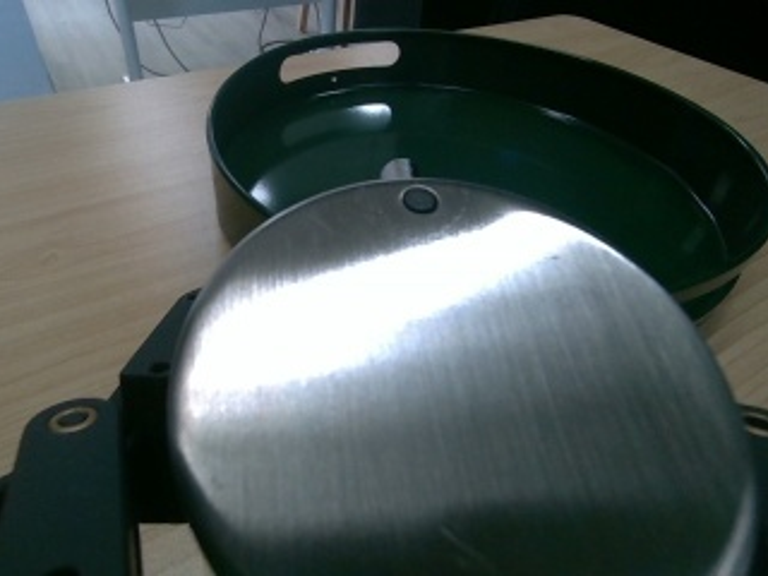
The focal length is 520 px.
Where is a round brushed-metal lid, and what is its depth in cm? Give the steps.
Position in the image: (454, 414)
Edges: (176, 376), (721, 376)
Span in the image = 721 − 176 = 545 px
True span ≈ 6.8 cm
Depth = focal length × true span / span in the image = 520 × 6.8 / 545 = 6.5 cm
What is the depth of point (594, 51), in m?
0.540
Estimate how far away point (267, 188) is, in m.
0.311
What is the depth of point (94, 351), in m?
0.217
